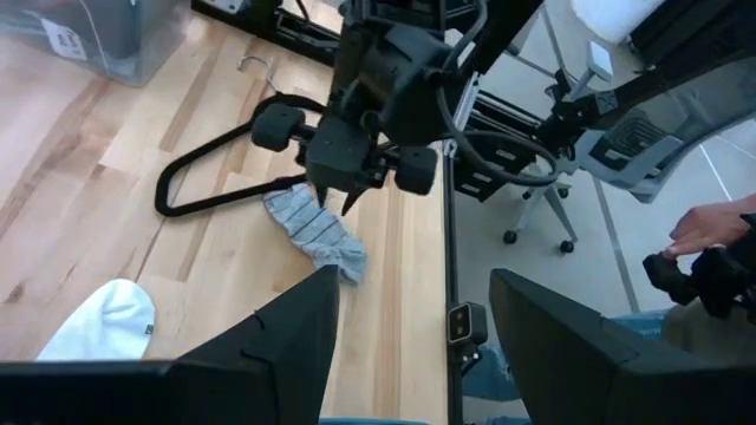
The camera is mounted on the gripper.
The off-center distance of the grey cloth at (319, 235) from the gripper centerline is 3.5 inches to the left.
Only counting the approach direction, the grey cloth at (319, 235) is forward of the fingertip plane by 13.7 inches.
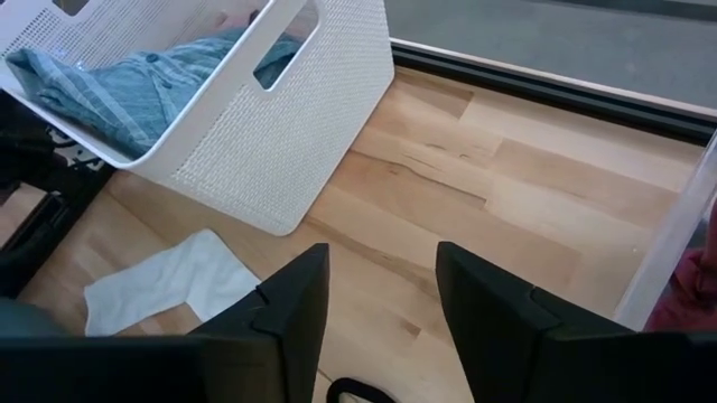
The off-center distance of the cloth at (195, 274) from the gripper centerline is 8.3 inches to the left.
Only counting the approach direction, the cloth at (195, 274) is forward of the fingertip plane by 11.5 inches.
